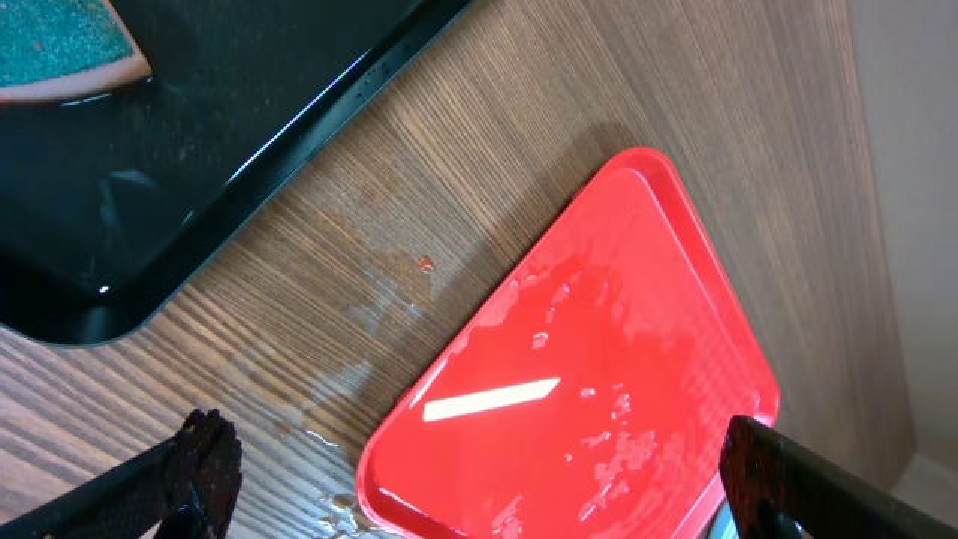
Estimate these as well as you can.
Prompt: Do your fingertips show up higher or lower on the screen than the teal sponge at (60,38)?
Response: Lower.

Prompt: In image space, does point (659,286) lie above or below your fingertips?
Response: Above.

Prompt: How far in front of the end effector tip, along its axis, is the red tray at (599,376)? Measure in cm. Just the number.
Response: 23.1

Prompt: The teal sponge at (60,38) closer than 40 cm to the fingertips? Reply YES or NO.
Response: YES.

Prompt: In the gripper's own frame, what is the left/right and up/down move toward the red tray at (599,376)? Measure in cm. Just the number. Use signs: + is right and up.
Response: 9.3, -16.7

